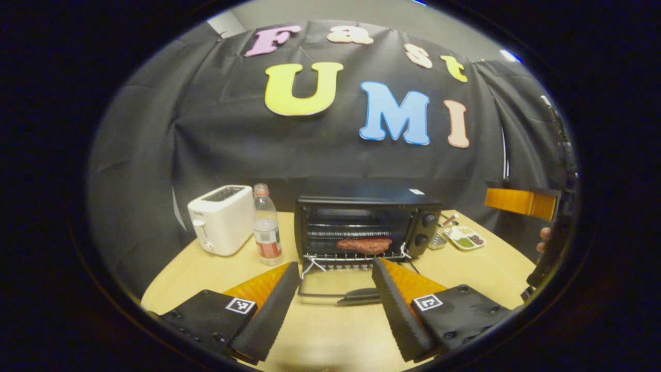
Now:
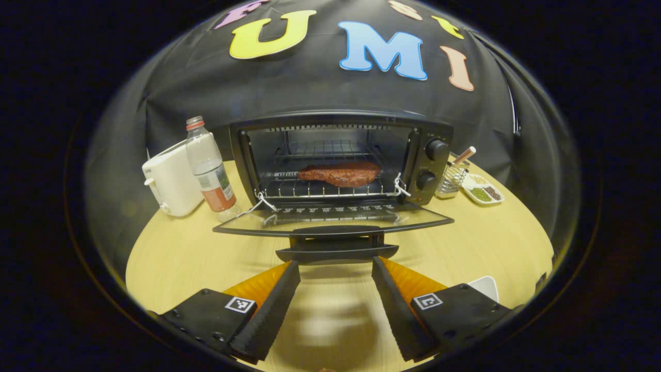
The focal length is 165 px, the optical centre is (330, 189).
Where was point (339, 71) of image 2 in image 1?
[359, 139]
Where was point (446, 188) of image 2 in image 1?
[437, 242]
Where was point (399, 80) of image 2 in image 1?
[406, 147]
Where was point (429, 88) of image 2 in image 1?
[430, 151]
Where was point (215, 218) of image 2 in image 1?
[258, 261]
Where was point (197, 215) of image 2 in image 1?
[239, 256]
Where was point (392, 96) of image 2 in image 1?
[399, 163]
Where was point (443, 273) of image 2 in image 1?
hidden
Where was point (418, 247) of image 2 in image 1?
hidden
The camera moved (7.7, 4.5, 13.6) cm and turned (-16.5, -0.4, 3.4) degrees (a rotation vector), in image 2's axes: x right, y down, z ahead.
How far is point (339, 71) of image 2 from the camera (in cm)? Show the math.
In image 1: (359, 139)
Lens distortion: too large to triangulate
Depth ≈ 42.7 cm
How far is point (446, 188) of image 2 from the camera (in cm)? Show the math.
In image 1: (437, 242)
Lens distortion: too large to triangulate
Depth ≈ 33.6 cm
